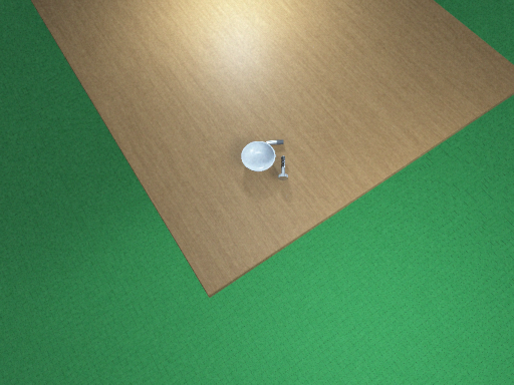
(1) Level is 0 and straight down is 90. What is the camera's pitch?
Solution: 66 degrees
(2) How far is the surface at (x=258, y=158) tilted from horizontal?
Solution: 0 degrees
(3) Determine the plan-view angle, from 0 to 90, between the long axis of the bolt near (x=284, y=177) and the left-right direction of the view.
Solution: 88 degrees
